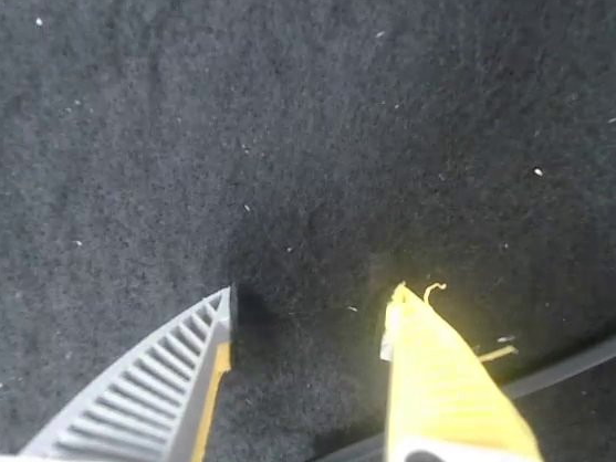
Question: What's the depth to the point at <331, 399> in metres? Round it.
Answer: 0.13m.

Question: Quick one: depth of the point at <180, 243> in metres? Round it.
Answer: 0.12m.

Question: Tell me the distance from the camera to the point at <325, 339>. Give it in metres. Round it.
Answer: 0.12m.

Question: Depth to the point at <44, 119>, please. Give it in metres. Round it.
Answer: 0.11m.

